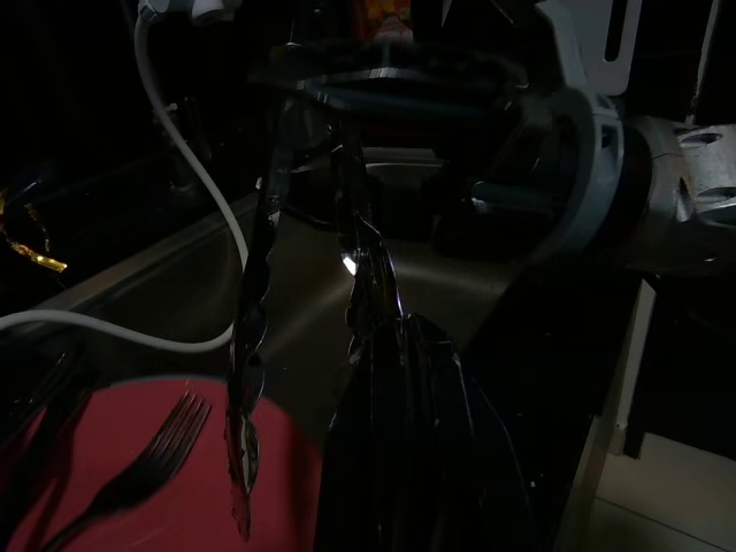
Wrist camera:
Q: Is it more than 40 cm from the camera to the spot at (56, 511)? Answer yes or no.
A: No
Q: From where the camera is, is the spot at (588, 102) the more distant one compared to the fork at (150, 459)? Answer yes or no.
A: No
Q: Which has the larger distance to the camera, the spot at (705, 271) or the spot at (489, 204)? Reply in plain English.
A: The spot at (705, 271), by depth.
Q: Please identify which of the spot at (659, 190) and the spot at (167, 239) is nearest the camera. Reply in plain English.
A: It looks like the spot at (659, 190) is nearer.
